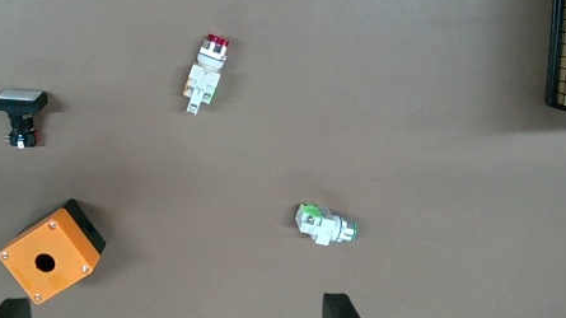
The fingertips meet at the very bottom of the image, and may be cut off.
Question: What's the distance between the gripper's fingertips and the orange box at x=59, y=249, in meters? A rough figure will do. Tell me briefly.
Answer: My estimate: 0.38m.

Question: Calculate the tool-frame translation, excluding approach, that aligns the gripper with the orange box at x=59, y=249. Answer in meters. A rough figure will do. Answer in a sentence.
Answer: The gripper should go 0.15m left and 0.10m down.

